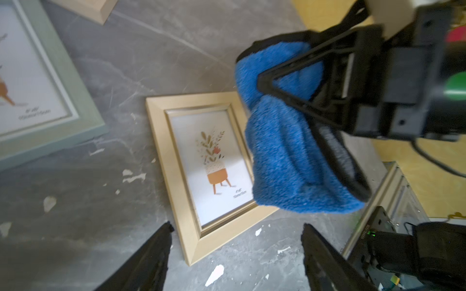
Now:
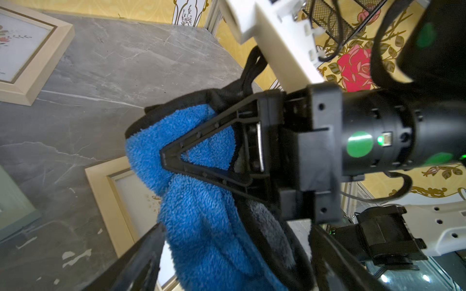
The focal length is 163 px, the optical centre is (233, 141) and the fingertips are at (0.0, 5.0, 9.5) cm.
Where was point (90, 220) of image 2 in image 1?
[146, 148]
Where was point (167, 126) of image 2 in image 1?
[270, 54]
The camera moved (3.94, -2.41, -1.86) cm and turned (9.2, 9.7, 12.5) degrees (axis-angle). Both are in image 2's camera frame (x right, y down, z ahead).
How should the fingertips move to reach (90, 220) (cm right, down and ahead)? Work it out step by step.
Match in image 1: (146, 148)
Lens distortion: small
Without the rotation = (146, 148) rotated by (-9.2, -9.7, -12.5) degrees = (111, 202)
Parallax in x = 111 − 90 = 21 px
Pixels from centre = 111 − 233 = -122 px
Depth = (focal length × move right − pixels from centre × move ahead) / parallax = (163 × 3.94 − (-122) × (-1.86)) / 21 = (642.22 − 226.92) / 21 = 415.3 / 21 = 19.8 cm
Right of the camera ≈ -17.5 cm
Down from the camera ≈ 9.0 cm
Offset = (right, down, depth) − fingertips = (-17.5, 9.0, 19.8) − (0.0, 5.0, 9.5) = (-17.5, 4.0, 10.3) cm
Would the fingertips close on that exact spot? no
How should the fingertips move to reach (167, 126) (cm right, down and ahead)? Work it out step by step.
Match in image 1: (270, 54)
Lens distortion: small
Without the rotation = (270, 54) rotated by (-9.2, -9.7, -12.5) degrees = (225, 84)
Parallax in x = 225 − 167 = 58 px
Pixels from centre = 225 − 233 = -8 px
Depth = (focal length × move right − pixels from centre × move ahead) / parallax = (163 × 3.94 − (-8) × (-1.86)) / 58 = (642.22 − 14.88) / 58 = 627.34 / 58 = 10.8 cm
Right of the camera = (x − centre x) × depth / focal length = (167 − 233) × 10.8 / 163 = -4.4 cm
Down from the camera = (y − centre y) × depth / focal length = (126 − 141) × 10.8 / 163 = -1.0 cm
Offset = (right, down, depth) − fingertips = (-4.4, -1.0, 10.8) − (0.0, 5.0, 9.5) = (-4.4, -6.0, 1.3) cm
Would the fingertips close on that exact spot? no
